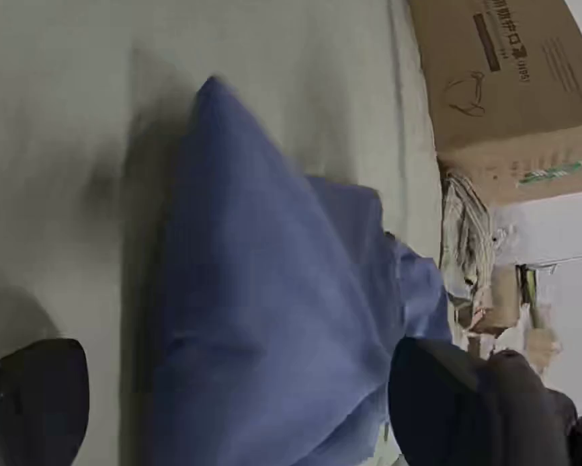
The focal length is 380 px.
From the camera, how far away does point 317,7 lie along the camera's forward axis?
0.32 metres

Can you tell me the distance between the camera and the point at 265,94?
22.0 centimetres

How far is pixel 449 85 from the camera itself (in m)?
0.94

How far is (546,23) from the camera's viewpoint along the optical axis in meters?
0.81

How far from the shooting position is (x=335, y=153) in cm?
30.4

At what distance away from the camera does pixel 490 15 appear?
905mm

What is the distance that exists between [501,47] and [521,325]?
2.16 m

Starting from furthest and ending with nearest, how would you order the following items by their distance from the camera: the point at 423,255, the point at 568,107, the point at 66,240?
the point at 568,107
the point at 423,255
the point at 66,240

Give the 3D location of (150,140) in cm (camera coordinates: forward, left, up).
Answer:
(14.1, 5.6, 3.6)

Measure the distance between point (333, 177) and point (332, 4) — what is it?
214 mm

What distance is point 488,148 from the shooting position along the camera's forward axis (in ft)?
2.90

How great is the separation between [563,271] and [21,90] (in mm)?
3792

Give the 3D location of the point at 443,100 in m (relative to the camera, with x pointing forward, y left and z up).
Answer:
(0.942, -0.421, 0.341)

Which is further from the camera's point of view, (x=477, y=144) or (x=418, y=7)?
(x=418, y=7)

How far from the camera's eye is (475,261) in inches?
34.74

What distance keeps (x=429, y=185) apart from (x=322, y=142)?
50.0 cm

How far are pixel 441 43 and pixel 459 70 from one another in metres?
0.12

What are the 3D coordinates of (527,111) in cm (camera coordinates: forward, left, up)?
(81.8, -60.2, 27.9)

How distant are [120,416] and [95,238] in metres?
0.07

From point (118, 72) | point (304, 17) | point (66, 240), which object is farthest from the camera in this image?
point (304, 17)

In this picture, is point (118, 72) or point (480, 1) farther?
point (480, 1)

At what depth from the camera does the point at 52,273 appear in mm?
102

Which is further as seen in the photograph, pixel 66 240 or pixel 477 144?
pixel 477 144
